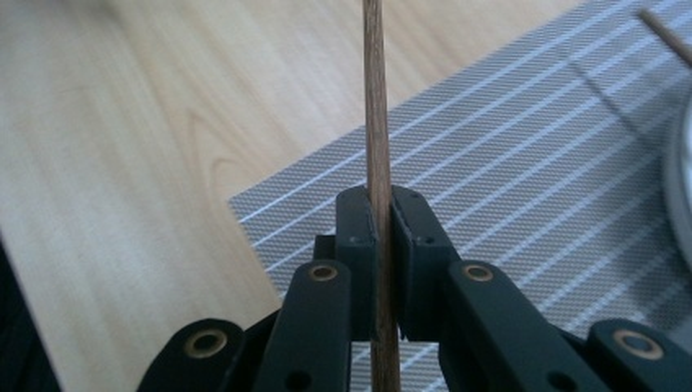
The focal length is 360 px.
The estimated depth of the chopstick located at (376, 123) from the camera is 10 cm.
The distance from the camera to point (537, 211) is 17 cm.
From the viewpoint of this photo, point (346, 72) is 19 cm away.
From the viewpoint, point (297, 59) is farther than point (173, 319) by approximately 4 cm.
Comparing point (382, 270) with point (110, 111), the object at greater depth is point (110, 111).
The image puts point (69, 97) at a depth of 18 cm.
